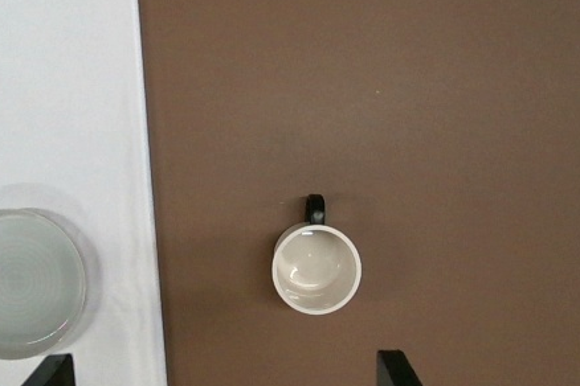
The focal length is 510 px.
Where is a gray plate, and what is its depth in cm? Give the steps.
Location: (12, 282)
Edge pixels: (11, 209), (11, 358)
Span in pixels = 358 − 209 = 149 px
Physical span ≈ 18.2 cm
Distance from the camera = focal length × physical span / span in pixels = 510 × 18.2 / 149 = 62.3 cm
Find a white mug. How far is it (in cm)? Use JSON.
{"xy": [317, 270], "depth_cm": 61.9}
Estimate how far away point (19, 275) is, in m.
0.624
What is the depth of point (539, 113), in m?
0.614
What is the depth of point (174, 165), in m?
0.625
